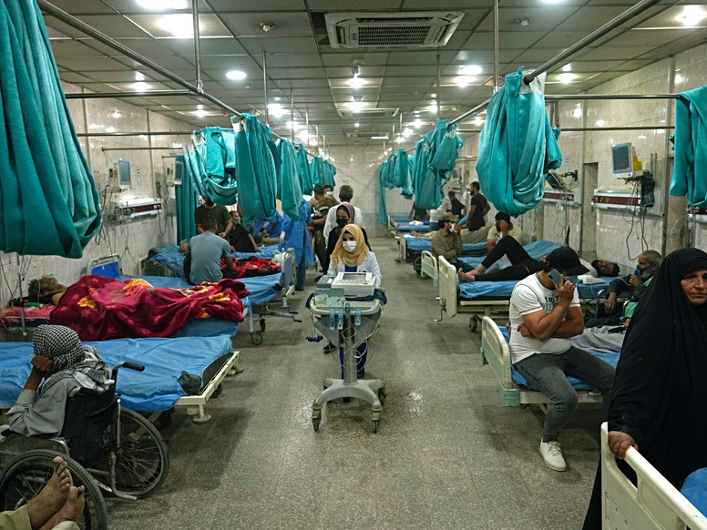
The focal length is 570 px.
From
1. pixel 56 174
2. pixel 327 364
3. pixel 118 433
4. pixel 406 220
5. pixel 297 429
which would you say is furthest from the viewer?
pixel 406 220

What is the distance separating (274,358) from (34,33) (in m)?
4.36

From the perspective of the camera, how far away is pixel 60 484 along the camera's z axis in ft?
7.43

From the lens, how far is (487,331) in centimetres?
435

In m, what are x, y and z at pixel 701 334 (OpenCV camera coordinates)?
(1.41, 0.28, 2.27)

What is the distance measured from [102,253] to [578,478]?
7.15m

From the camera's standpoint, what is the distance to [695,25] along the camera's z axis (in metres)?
5.24

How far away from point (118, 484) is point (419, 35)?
4.17m

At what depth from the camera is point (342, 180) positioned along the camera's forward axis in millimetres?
19578

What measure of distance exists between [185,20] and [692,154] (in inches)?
166

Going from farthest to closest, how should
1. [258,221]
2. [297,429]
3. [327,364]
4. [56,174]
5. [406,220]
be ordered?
1. [406,220]
2. [258,221]
3. [327,364]
4. [297,429]
5. [56,174]

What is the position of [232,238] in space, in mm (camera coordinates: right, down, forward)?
(-1958, -437, 9302)

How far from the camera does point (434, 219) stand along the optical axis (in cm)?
1285

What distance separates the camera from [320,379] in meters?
5.19

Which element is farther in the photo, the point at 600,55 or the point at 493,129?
the point at 600,55

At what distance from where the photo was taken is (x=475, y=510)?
10.2ft

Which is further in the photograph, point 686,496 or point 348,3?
point 348,3

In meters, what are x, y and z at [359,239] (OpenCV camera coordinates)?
(0.05, -0.23, 5.02)

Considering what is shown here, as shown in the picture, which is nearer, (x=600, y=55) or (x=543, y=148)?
(x=543, y=148)

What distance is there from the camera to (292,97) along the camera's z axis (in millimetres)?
9183

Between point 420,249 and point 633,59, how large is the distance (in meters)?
4.72

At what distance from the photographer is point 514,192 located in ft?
11.7

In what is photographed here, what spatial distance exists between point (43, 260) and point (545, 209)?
8362 millimetres
